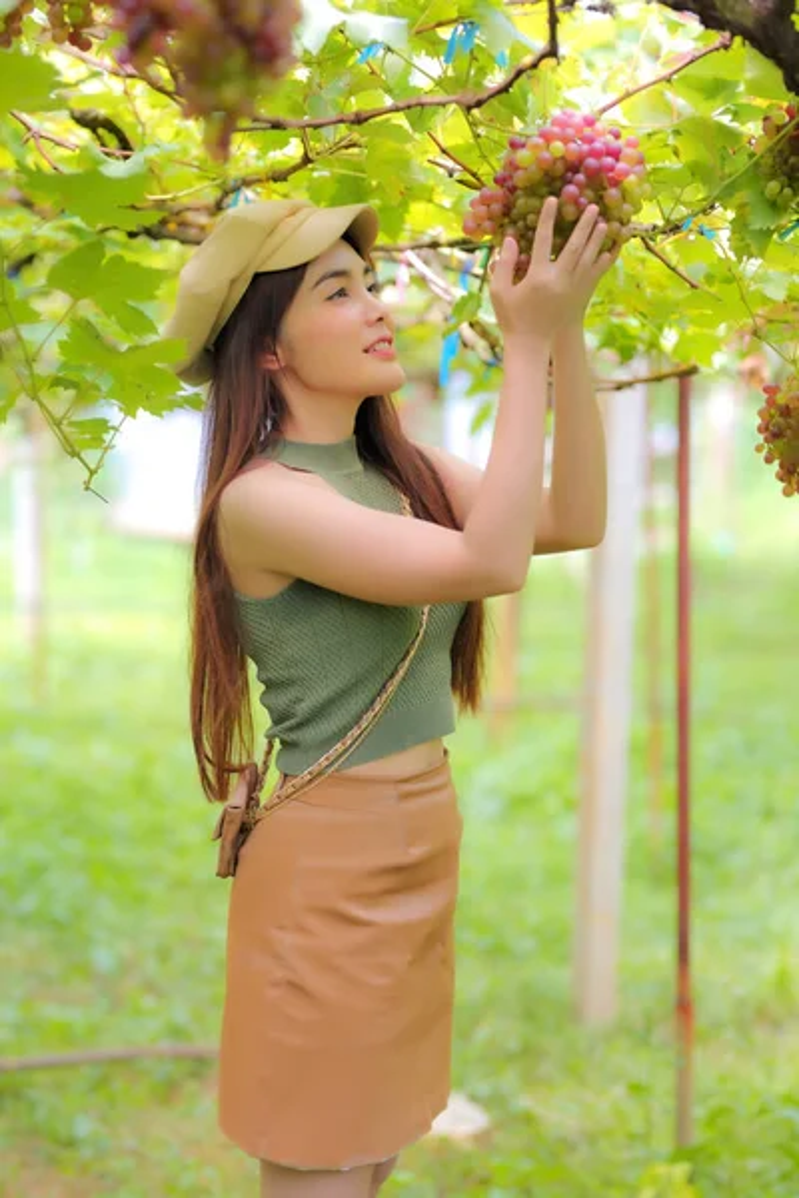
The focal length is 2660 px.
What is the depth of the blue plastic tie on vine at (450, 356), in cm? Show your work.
Opposite edges: (453, 331), (442, 389)
True span ≈ 7.5 cm
Span in pixels = sqrt((453 - 442)^2 + (389 - 331)^2) = 59 px
Distance = focal length * true span / span in pixels = 2660 * 7.5 / 59 = 338.1 cm
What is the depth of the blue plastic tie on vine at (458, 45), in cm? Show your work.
Opposite edges: (464, 22), (450, 63)
True span ≈ 4.5 cm
Span in pixels = sqrt((464 - 450)^2 + (63 - 22)^2) = 43 px
Distance = focal length * true span / span in pixels = 2660 * 4.5 / 43 = 278.4 cm
